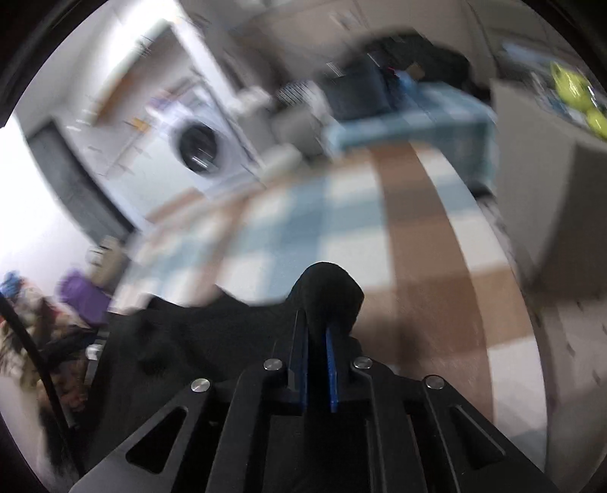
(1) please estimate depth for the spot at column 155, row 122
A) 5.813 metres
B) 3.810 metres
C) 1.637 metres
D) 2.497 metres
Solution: C
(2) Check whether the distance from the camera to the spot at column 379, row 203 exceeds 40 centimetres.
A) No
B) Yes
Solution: A
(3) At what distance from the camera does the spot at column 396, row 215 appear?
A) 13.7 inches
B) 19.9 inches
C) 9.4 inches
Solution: C
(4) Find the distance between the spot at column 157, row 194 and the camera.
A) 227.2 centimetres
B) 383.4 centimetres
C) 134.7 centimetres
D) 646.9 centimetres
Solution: A
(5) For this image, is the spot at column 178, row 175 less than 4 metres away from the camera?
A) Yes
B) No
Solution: A
